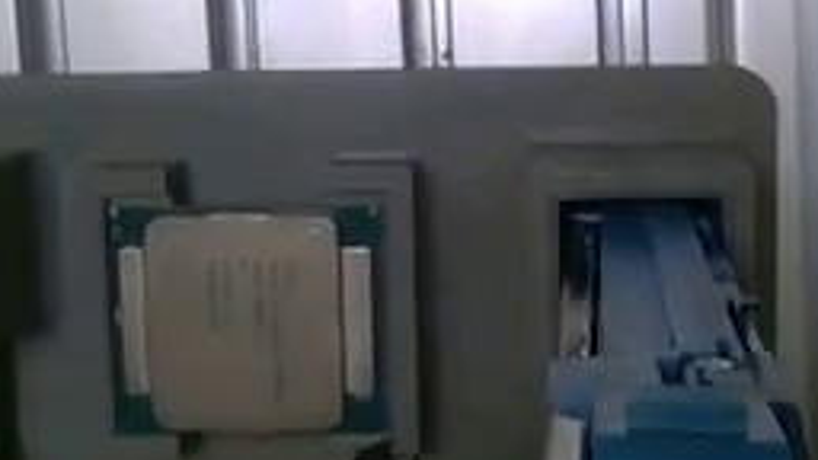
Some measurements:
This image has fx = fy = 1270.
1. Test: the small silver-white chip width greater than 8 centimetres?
no
